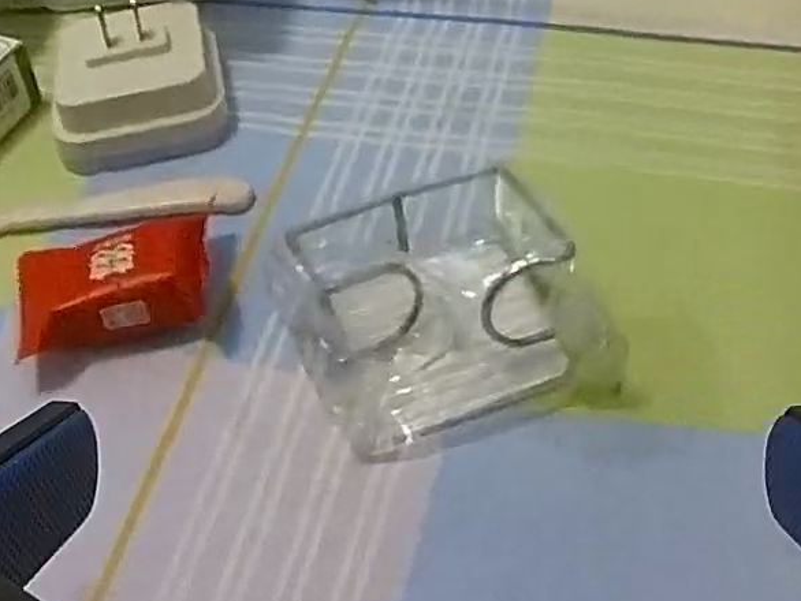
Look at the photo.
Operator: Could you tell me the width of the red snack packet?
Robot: 3.4 centimeters.
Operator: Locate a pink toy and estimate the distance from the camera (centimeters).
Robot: I don't see a pink toy.
